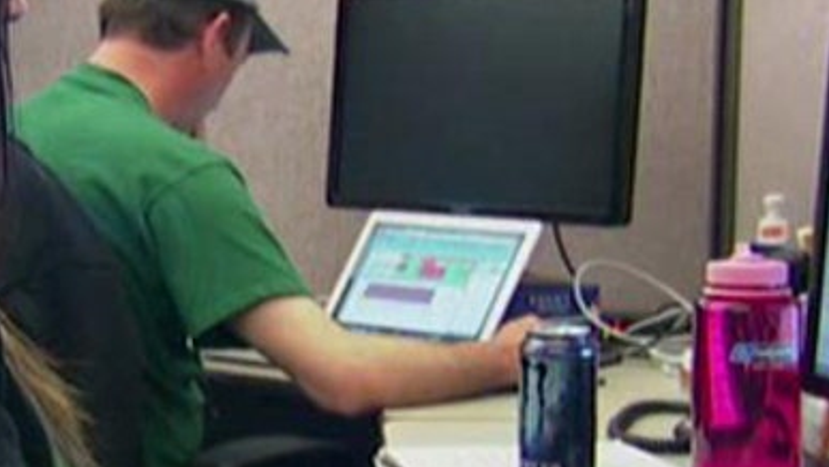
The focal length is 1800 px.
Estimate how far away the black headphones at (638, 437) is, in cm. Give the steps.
Opposite edges: (605, 427), (690, 427)
Real size ~ 8.0 cm
Size in the image = 690 - 605 = 85 px
Distance = focal length * real size / size in the image = 1800 * 8.0 / 85 = 169.4 cm
